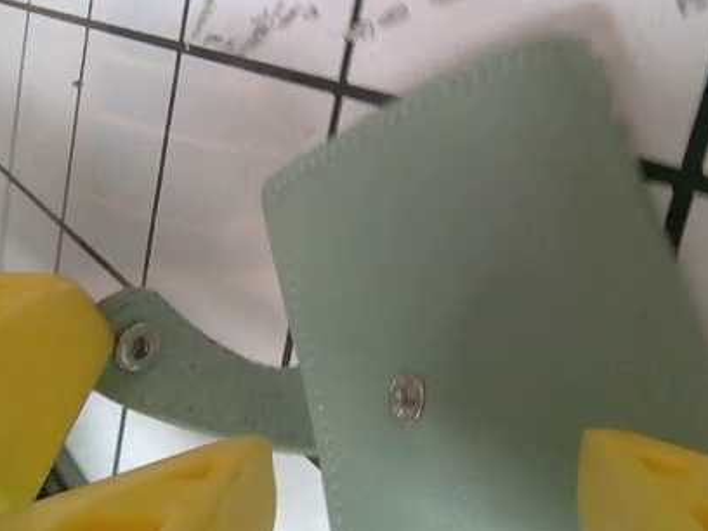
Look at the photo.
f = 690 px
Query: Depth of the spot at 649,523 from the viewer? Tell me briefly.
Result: About 6.7 centimetres from the camera.
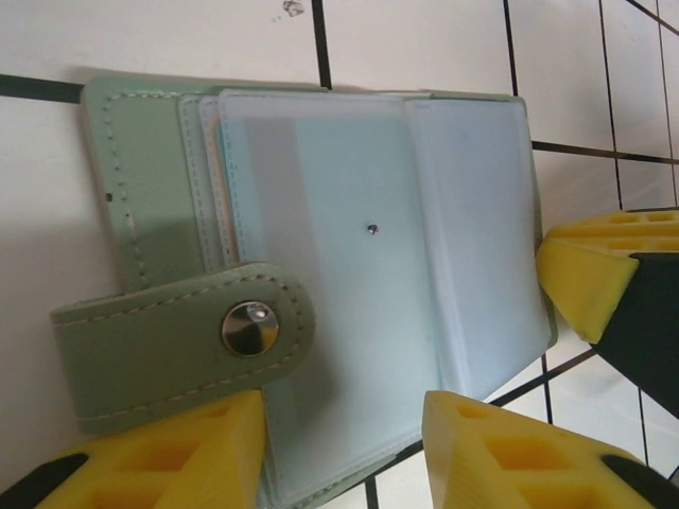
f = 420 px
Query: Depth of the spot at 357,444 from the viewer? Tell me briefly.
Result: About 10.9 centimetres from the camera.
